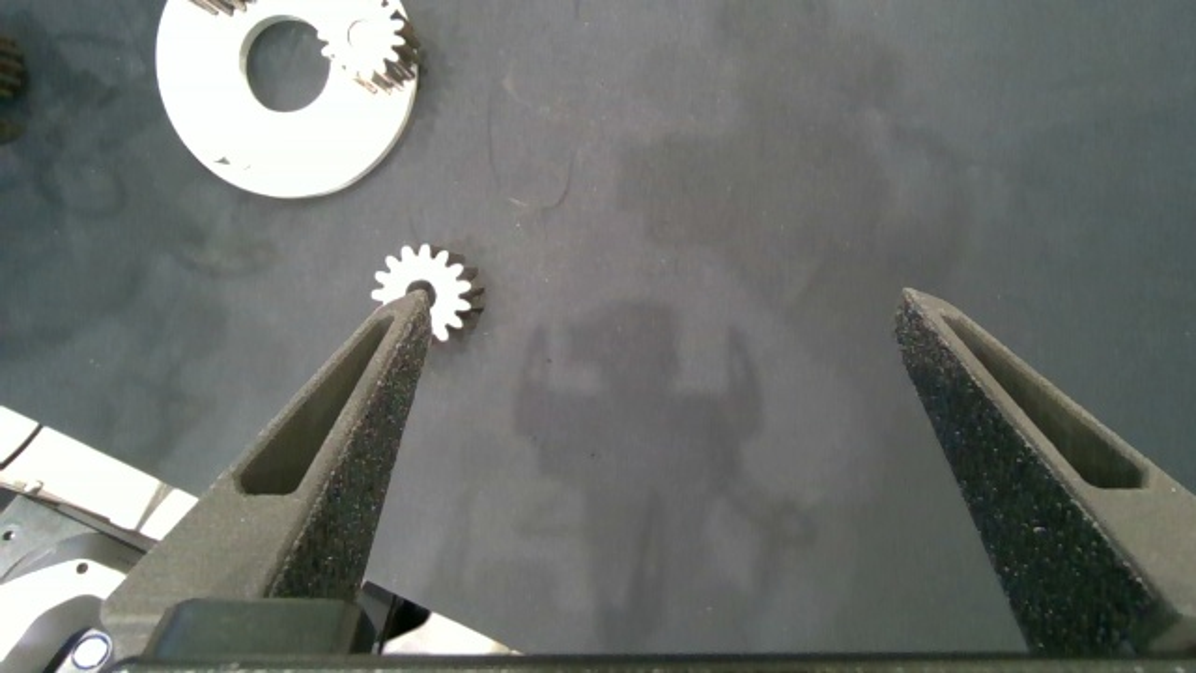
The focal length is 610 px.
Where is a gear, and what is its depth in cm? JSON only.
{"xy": [430, 270], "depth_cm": 31.5}
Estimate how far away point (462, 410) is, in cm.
33.5
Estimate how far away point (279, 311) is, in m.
0.335
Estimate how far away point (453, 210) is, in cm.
32.8
